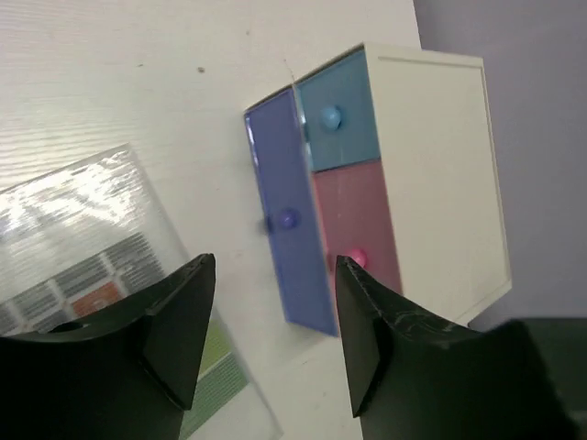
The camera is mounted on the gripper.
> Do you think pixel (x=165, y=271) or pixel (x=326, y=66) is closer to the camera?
Pixel (x=326, y=66) is in front.
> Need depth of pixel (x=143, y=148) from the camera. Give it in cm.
Depth: 31 centimeters.
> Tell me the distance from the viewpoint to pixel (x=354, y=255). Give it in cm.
The camera is 28 centimeters from pixel (x=354, y=255).
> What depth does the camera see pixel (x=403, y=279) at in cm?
The depth is 26 centimeters.
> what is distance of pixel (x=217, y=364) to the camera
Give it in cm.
Estimated at 34 centimeters.
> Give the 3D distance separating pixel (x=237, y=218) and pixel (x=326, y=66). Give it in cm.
Around 16 centimeters.
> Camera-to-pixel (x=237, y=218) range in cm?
About 36 centimeters.
